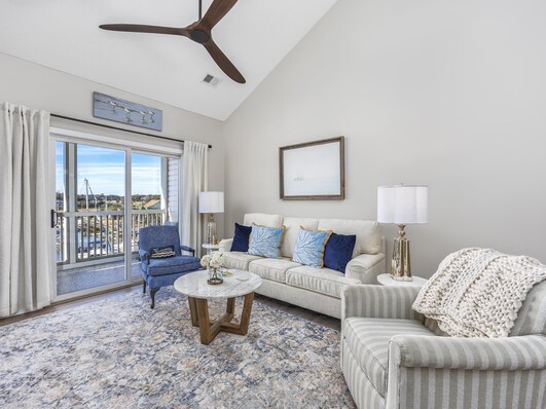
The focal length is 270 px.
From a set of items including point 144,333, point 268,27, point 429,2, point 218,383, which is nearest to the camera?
point 218,383

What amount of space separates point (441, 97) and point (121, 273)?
15.0ft

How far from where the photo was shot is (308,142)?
3.87 metres

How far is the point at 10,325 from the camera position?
7.97ft

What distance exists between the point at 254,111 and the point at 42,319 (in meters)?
3.92

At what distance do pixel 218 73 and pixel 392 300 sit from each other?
3717 mm

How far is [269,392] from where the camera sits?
1.70 metres

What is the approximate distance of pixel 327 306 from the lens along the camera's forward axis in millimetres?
2704

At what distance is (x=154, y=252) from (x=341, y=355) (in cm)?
250

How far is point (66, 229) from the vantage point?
340 cm

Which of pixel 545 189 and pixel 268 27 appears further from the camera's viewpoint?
pixel 268 27

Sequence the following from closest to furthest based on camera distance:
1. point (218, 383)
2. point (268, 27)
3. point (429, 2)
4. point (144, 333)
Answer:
point (218, 383), point (144, 333), point (429, 2), point (268, 27)

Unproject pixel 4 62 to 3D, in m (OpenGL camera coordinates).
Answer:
(-2.76, 1.47, -2.59)

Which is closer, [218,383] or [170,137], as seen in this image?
[218,383]

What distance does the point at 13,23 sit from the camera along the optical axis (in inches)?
95.9

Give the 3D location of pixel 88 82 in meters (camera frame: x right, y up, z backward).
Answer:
(-2.30, 1.52, -3.22)

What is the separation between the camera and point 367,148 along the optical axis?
3.44 metres

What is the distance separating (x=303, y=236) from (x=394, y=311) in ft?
5.21

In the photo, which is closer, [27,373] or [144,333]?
[27,373]

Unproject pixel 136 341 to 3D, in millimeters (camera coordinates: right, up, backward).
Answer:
(-1171, -1169, -2220)

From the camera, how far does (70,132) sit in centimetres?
306

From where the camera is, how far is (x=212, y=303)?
315 cm

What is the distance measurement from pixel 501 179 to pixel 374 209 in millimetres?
1178
